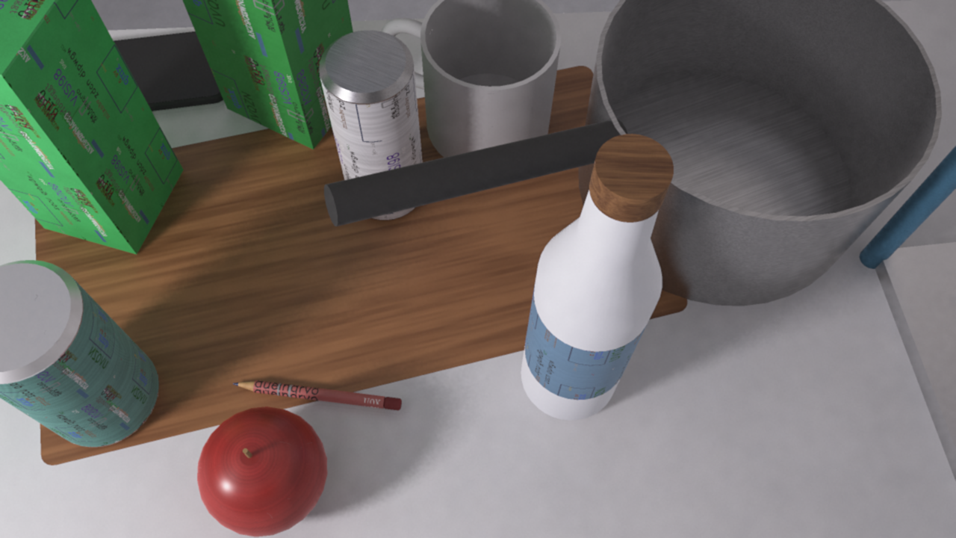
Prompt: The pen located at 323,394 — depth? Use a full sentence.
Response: The estimated depth of the pen located at 323,394 from the camera is 50.5 cm.

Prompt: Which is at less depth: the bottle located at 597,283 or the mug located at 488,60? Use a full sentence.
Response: Of the bottle located at 597,283 and the mug located at 488,60, the one in front from the camera's view is the bottle.

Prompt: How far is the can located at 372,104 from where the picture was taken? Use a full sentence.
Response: The z-distance from the camera to the can located at 372,104 is 45.4 cm.

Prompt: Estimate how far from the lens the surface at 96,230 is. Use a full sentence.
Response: The distance from the camera to the surface at 96,230 is 53.8 cm.

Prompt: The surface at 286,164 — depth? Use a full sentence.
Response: From the viewpoint of this photo, the surface at 286,164 is 59.0 cm away.

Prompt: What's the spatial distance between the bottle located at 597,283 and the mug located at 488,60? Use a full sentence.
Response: Taking depth into account, the bottle located at 597,283 and the mug located at 488,60 are 29.9 cm apart.

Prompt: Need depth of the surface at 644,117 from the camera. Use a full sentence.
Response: The z-distance from the camera to the surface at 644,117 is 60.8 cm.

